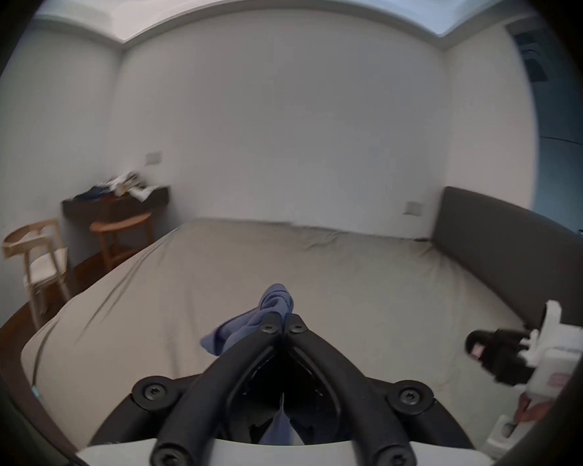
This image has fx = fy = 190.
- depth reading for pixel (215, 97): 109cm
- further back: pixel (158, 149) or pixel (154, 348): pixel (158, 149)
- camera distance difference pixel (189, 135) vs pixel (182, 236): 19cm
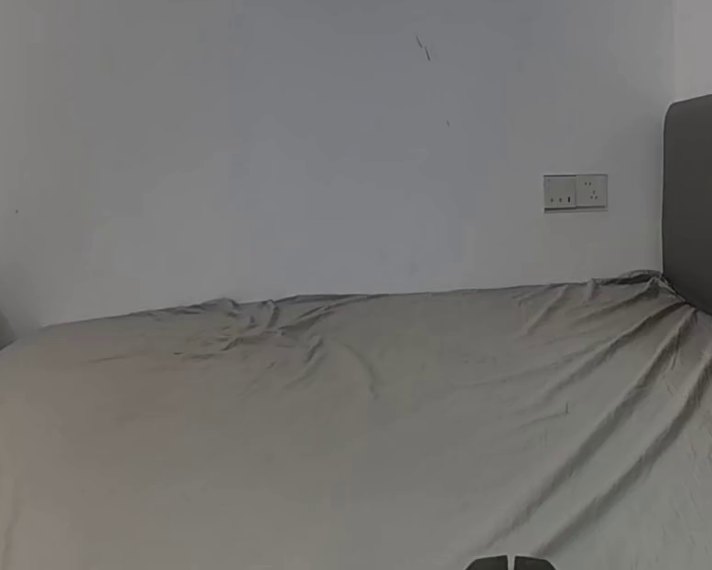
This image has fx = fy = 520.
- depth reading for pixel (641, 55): 118cm
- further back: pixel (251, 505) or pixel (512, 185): pixel (512, 185)
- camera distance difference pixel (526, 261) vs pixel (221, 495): 76cm
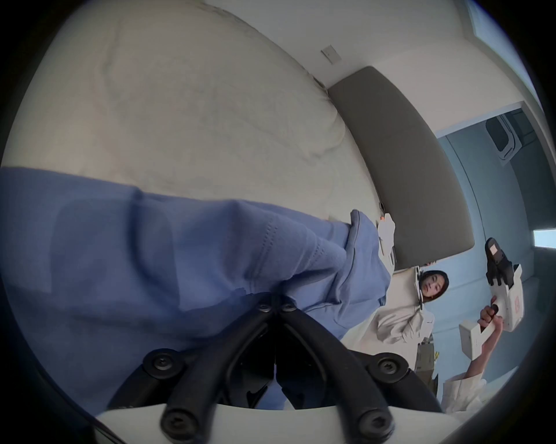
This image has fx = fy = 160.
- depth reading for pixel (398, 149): 73cm
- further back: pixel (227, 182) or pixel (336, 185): pixel (336, 185)
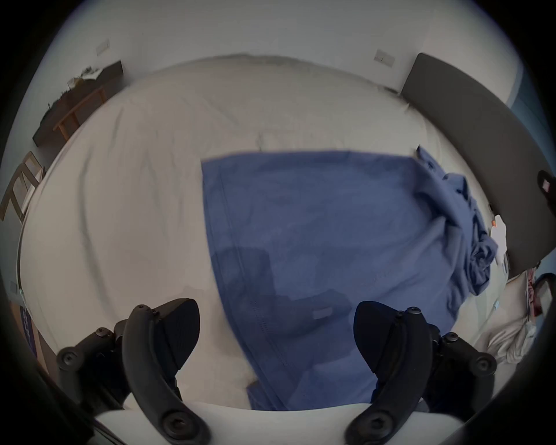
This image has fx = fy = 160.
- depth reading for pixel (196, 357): 10cm
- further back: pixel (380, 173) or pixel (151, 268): pixel (380, 173)
